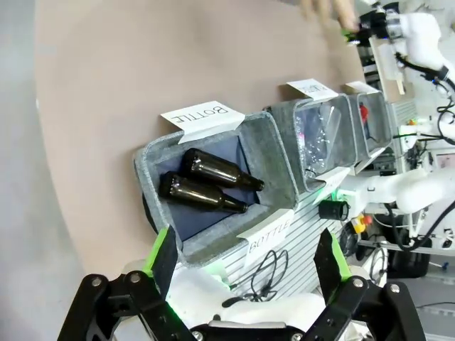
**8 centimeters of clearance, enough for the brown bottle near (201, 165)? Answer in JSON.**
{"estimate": true}

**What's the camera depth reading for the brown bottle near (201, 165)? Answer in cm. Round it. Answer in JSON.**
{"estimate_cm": 48}

